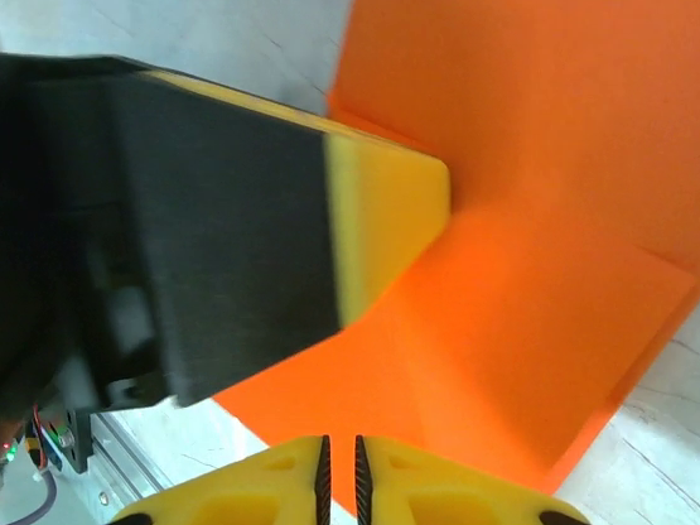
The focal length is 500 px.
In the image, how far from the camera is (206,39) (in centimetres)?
16.0

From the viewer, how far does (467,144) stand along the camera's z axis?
10.9 cm

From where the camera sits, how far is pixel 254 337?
0.089 m

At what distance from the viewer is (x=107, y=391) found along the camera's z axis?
3.75 inches

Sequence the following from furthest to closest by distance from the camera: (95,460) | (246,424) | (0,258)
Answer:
1. (95,460)
2. (246,424)
3. (0,258)

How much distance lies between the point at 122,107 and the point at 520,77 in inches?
2.89

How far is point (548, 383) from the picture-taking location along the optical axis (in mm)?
109

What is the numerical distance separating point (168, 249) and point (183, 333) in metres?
0.016

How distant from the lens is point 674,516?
99 millimetres

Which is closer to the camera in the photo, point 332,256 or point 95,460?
point 332,256

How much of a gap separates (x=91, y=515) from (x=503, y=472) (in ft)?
1.255

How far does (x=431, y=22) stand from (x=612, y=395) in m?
0.087

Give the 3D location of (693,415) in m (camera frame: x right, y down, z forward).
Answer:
(0.064, 0.029, 0.093)

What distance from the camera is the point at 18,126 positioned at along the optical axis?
7.7 centimetres

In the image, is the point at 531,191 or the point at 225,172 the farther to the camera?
the point at 531,191

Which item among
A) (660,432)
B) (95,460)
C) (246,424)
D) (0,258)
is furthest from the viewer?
(95,460)

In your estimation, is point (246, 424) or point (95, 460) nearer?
point (246, 424)

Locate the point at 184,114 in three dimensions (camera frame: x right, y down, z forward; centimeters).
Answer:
(-2.5, -2.2, 7.5)

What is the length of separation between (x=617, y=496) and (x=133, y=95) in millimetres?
121

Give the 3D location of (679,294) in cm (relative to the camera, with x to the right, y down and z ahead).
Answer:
(5.9, 0.6, 9.0)

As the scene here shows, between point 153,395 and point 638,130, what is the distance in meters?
0.103

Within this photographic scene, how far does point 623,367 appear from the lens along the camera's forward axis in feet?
0.323

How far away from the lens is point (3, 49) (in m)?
0.281
